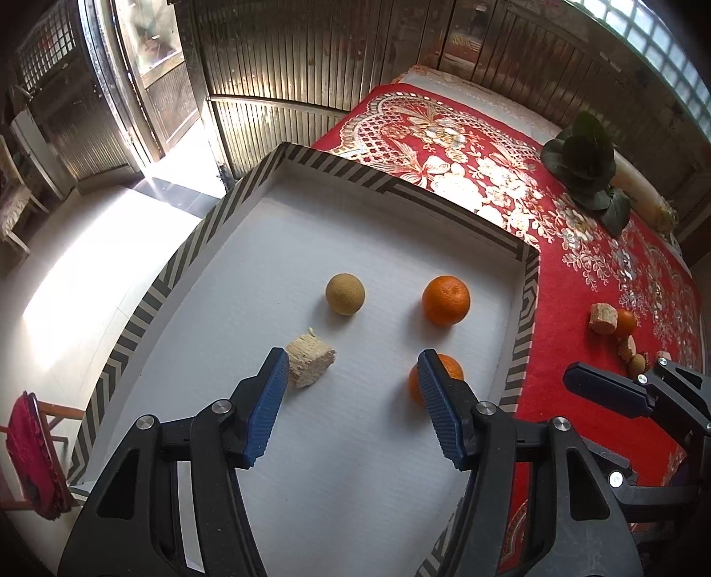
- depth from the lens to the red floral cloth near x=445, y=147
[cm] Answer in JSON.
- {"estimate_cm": 26.7}
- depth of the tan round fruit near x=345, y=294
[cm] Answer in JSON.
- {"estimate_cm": 16.1}
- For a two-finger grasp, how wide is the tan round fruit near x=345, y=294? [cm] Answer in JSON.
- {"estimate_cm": 2.5}
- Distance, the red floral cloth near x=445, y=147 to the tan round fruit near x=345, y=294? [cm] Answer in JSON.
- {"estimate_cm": 22.4}
